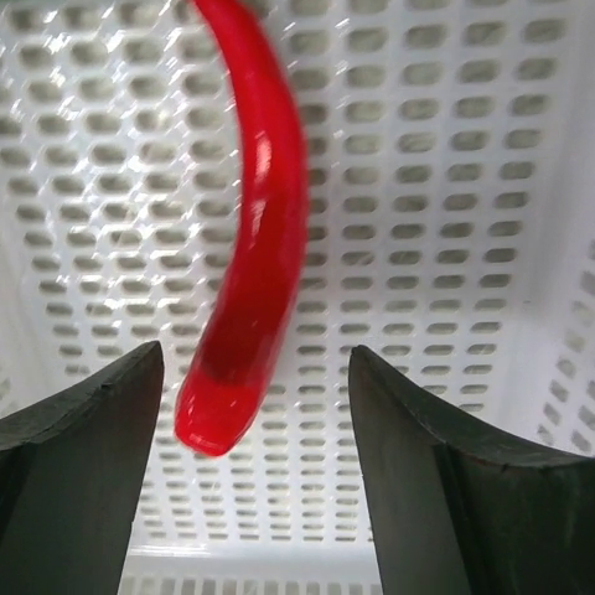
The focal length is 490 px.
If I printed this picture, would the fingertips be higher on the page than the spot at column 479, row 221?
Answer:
No.
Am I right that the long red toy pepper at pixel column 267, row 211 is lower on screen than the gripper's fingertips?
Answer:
No.
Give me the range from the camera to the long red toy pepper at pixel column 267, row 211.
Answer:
Roughly 5.6in.
